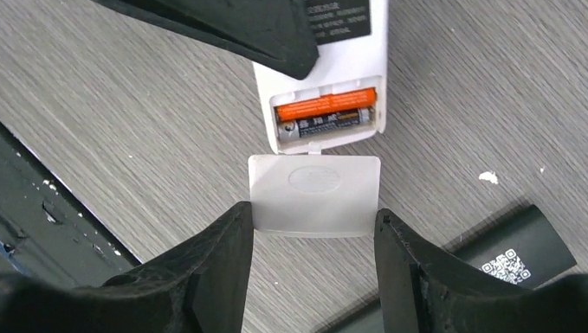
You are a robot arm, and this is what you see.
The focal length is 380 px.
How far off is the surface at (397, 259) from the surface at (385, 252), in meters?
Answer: ~0.015 meters.
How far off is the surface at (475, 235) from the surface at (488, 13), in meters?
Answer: ~0.117 meters.
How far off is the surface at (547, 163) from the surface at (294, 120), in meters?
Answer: ~0.137 meters.
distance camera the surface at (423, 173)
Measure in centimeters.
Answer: ~20.0 centimeters.
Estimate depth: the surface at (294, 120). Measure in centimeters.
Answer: ~15.9 centimeters.
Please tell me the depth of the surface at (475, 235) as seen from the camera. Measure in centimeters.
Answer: ~20.1 centimeters.
